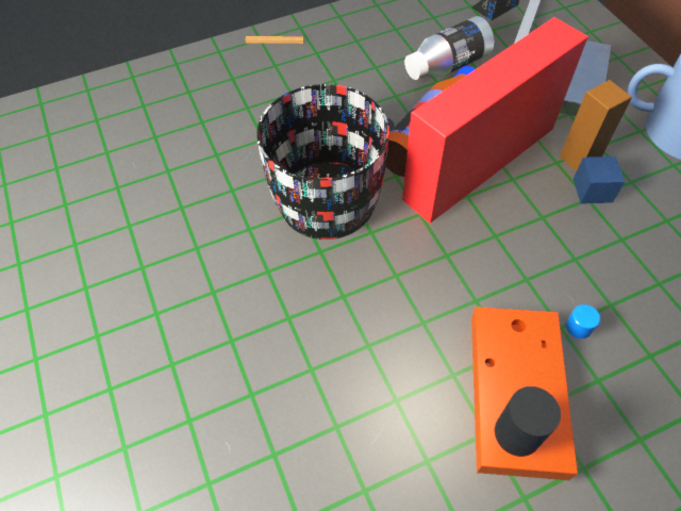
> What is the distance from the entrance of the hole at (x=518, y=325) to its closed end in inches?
About 0.4 in.
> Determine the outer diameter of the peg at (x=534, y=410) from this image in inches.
About 1.5 in.
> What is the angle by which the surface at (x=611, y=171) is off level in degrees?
About 0°.
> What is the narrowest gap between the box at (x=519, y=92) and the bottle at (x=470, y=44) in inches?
About 3.5 in.
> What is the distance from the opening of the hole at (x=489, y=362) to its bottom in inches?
About 0.4 in.
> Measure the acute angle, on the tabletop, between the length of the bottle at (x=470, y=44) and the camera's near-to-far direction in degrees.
About 59°.
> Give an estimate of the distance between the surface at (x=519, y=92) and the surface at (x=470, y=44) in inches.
About 7.4 in.
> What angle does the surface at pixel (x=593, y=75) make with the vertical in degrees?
About 90°.
